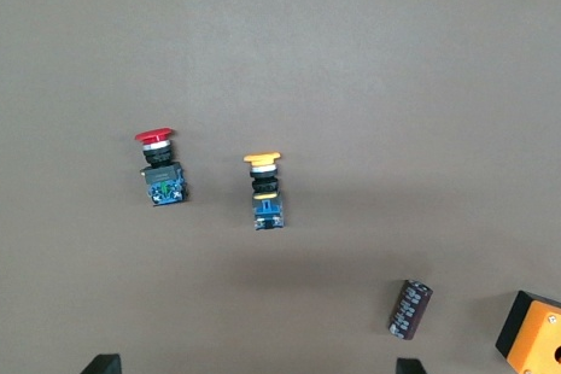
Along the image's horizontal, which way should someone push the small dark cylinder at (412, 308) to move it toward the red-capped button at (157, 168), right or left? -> left
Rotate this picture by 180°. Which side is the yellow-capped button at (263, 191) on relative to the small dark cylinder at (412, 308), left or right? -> right
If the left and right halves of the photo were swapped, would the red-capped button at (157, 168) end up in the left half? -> no
